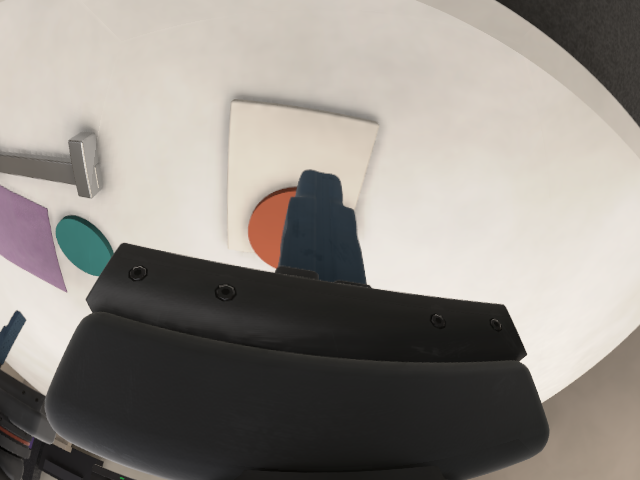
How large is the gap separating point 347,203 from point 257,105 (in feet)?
0.32

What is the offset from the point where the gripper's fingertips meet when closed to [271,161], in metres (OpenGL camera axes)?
(-0.033, 0.028, -0.049)

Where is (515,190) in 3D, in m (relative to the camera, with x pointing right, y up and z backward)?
(0.174, 0.044, -0.219)

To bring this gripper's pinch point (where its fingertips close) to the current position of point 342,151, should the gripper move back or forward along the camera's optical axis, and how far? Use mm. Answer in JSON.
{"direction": "forward", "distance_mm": 44}

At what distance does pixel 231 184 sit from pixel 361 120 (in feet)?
0.34

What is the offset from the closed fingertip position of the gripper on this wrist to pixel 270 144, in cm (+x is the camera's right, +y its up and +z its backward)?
(-3.2, 3.8, -4.0)

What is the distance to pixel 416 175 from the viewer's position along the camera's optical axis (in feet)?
0.70

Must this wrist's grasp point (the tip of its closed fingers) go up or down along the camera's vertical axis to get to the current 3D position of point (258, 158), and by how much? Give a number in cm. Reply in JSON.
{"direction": "up", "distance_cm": 3.0}

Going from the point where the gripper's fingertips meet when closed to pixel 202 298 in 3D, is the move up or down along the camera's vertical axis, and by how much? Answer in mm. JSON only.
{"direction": "down", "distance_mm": 39}

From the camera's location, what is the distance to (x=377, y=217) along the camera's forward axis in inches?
9.42

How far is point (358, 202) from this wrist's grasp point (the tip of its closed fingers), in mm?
86

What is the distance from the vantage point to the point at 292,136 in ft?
0.61

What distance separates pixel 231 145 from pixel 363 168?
0.09 metres

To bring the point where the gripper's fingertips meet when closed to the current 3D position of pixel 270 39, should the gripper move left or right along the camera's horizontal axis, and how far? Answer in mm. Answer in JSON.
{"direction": "left", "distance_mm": 30}

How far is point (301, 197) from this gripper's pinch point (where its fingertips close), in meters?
0.03

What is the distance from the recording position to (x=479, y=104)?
17.5cm

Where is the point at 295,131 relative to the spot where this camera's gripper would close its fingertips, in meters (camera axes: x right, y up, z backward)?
(-0.015, 0.045, -0.035)

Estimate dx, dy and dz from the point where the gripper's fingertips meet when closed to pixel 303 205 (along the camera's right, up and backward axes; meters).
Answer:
(-0.005, -0.013, 0.036)

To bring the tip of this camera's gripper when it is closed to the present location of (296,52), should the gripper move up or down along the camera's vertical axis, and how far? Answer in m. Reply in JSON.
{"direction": "up", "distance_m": 0.091}

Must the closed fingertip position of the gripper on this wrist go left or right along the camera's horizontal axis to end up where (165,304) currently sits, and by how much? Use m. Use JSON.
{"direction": "left", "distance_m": 0.030}
